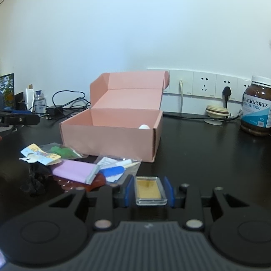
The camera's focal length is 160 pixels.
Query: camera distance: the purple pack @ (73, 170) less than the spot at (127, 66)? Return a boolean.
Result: true
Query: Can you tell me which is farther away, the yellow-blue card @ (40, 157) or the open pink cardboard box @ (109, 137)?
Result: the open pink cardboard box
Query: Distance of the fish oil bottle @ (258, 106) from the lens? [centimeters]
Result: 30cm
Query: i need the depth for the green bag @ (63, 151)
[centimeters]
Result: 22cm
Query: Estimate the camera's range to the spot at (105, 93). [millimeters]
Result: 428mm
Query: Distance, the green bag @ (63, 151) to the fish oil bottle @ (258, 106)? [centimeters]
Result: 45cm
